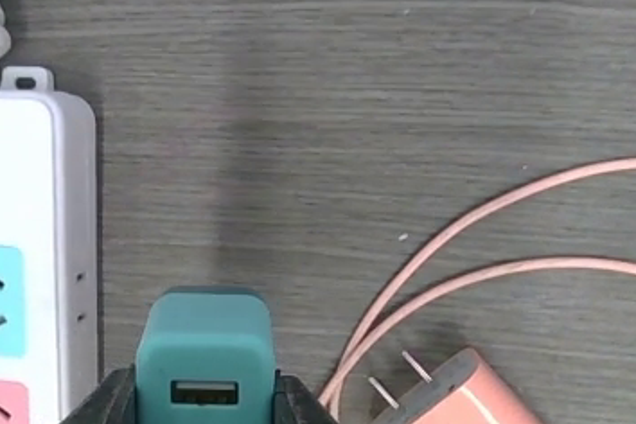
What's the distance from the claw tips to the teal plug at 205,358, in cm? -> 2.2 centimetres
